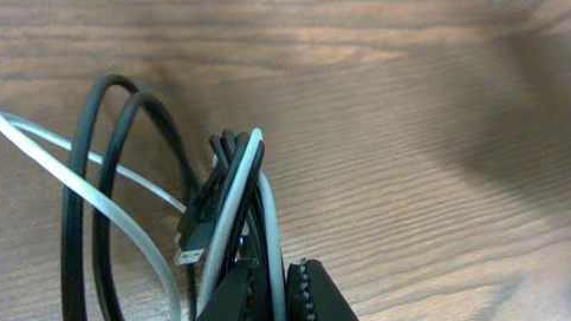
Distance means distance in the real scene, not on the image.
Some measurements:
> How long would a straight line from point (x=427, y=165) to point (x=124, y=174) be?
20.4 centimeters
> quick check: point (x=124, y=174) or point (x=486, y=10) closer to cam?
point (x=124, y=174)
> Say the depth of point (x=427, y=165).
28.0 centimeters
> Give the 3D distance separating point (x=131, y=138) and point (x=194, y=194).
5.0 centimeters
> Where along the depth axis is point (x=131, y=138), counting from the camera?
22.7 centimeters
> Find the depth of point (x=456, y=312).
26.1 centimeters
